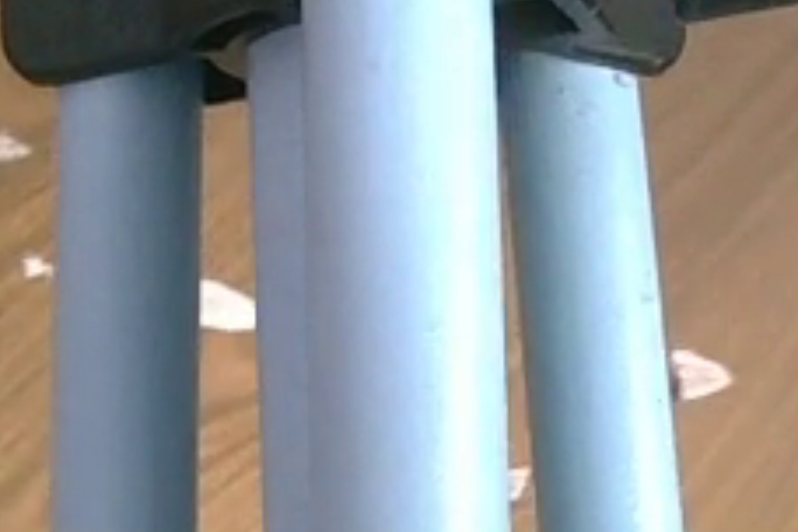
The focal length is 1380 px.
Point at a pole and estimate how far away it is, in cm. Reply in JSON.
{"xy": [607, 460], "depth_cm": 11.8}
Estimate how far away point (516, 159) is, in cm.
12.4
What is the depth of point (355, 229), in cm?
8.8
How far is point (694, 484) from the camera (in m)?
0.319
